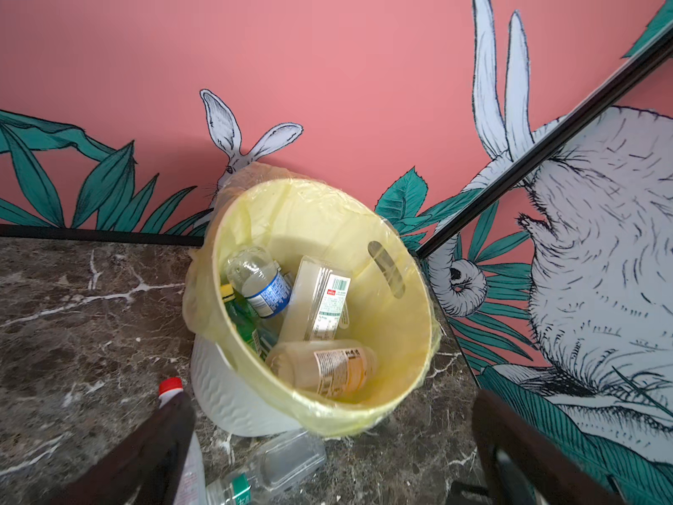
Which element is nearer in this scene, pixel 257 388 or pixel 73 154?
pixel 257 388

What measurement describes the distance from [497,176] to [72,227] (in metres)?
0.95

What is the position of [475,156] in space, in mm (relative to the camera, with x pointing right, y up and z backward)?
(330, 215, -673)

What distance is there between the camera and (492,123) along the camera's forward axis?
0.60m

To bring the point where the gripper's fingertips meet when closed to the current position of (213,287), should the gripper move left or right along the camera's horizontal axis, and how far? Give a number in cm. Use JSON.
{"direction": "left", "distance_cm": 9.8}

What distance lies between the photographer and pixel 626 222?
22.82 inches

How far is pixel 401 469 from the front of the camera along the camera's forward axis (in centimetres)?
53.9

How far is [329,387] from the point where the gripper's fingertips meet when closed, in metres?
0.21

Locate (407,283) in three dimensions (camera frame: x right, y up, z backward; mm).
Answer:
(95, -39, -385)

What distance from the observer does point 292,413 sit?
22.7 centimetres

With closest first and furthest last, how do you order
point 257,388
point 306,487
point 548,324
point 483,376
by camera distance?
point 257,388
point 306,487
point 548,324
point 483,376

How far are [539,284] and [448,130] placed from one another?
0.42 m

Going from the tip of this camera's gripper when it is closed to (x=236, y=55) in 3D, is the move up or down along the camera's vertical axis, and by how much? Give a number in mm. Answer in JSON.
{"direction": "up", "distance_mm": 291}

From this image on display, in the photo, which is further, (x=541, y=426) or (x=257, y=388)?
(x=541, y=426)

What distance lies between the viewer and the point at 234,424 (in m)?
0.37

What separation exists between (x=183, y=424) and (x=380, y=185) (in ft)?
2.02

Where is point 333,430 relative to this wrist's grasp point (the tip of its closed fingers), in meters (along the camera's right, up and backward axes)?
(-0.001, -0.095, -0.150)

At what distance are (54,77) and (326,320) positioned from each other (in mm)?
419

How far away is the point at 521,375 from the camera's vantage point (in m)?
0.73

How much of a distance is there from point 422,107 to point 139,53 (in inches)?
17.20

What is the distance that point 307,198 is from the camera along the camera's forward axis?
388 mm

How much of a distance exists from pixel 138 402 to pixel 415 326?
0.40 m

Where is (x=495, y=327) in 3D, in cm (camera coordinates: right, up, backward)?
(43.5, -19.0, -78.7)

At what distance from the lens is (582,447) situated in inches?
24.73

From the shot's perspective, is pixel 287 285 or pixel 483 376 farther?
pixel 483 376

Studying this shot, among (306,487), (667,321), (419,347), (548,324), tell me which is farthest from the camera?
(548,324)

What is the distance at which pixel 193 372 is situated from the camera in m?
0.40
